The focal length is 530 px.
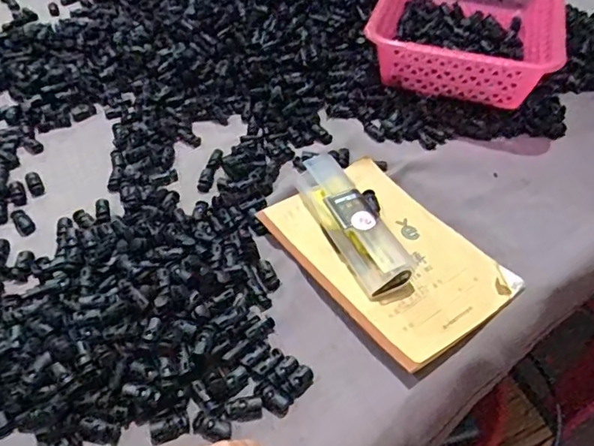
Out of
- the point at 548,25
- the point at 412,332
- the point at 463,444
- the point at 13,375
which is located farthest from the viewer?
the point at 548,25

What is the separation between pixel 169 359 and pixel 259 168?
234 mm

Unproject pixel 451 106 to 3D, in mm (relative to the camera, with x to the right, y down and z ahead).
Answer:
(181, -135, 617)

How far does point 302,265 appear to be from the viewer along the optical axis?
47.5 centimetres

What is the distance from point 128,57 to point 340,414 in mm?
508

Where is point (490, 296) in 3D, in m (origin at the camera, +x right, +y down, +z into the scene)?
(0.167, 0.063, 0.453)

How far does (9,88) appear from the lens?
638 mm

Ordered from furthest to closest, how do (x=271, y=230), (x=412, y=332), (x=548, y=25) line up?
(x=548, y=25) → (x=271, y=230) → (x=412, y=332)

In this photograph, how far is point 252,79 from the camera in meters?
0.641

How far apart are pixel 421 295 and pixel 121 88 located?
437 mm

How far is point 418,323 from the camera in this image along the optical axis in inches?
17.08

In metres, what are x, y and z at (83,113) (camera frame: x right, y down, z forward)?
(-0.250, -0.129, 0.618)

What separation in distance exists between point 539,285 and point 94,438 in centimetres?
37.7

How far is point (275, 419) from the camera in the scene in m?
0.384

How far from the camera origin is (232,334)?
1.361 feet

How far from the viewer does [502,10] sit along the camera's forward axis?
758 mm

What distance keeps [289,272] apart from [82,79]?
1.234ft

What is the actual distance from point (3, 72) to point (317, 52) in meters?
0.387

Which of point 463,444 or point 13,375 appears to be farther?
point 463,444

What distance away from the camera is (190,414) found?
14.85 inches

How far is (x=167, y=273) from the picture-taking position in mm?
429

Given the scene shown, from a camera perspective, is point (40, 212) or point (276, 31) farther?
point (276, 31)

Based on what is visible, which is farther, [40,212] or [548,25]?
[548,25]
